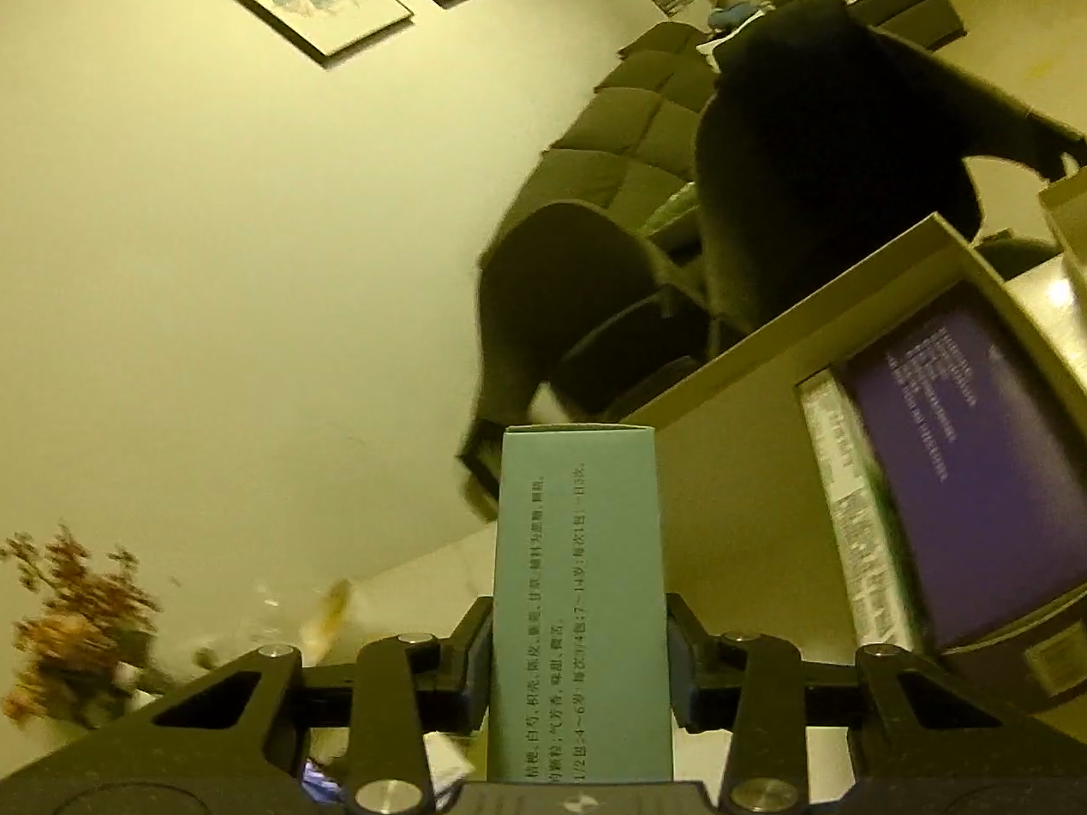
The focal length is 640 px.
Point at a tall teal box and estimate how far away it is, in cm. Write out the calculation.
Location: (580, 594)
Endpoints: (493, 604), (665, 604)
Apparent size = 665 - 493 = 172 px
Actual size: about 3.1 cm
Distance = focal length * actual size / apparent size = 640 * 3.1 / 172 = 11.5 cm
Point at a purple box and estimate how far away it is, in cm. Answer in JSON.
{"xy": [985, 466], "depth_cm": 17.9}
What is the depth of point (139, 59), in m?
0.918
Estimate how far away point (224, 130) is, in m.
1.050
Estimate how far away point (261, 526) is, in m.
0.910
